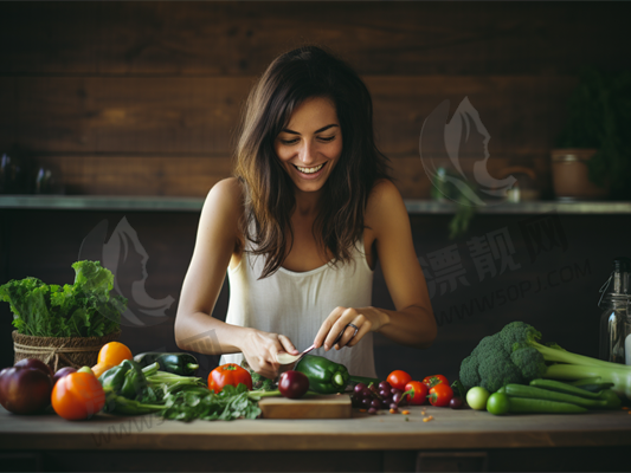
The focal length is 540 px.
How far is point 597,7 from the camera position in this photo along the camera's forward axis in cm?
256

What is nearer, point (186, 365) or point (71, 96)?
point (186, 365)

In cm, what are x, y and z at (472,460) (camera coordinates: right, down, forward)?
(28, 40, 96)

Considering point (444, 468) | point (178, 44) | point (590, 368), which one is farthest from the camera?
point (178, 44)

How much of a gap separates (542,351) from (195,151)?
6.31 feet

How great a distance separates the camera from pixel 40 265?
266 cm

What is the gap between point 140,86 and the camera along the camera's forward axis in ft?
8.56

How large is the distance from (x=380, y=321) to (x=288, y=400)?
1.40 feet

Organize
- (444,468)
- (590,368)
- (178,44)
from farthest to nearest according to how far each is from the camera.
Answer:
(178,44)
(590,368)
(444,468)

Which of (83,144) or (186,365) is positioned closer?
(186,365)

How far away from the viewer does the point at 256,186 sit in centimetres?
154

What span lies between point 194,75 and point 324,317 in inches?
59.9

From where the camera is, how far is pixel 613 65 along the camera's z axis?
2557 mm

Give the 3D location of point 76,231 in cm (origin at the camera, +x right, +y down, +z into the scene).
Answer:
(-116, -3, 267)

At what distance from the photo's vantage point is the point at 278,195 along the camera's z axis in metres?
1.55

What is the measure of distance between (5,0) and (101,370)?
2.23 meters

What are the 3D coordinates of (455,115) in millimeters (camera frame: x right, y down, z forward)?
(680, -590, 2613)

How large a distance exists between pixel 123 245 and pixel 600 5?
103 inches

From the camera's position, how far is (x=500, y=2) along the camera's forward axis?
2.56 meters

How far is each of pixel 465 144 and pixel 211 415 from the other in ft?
6.57

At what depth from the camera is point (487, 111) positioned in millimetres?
2589

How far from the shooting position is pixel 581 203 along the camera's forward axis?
235cm

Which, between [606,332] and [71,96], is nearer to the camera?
[606,332]
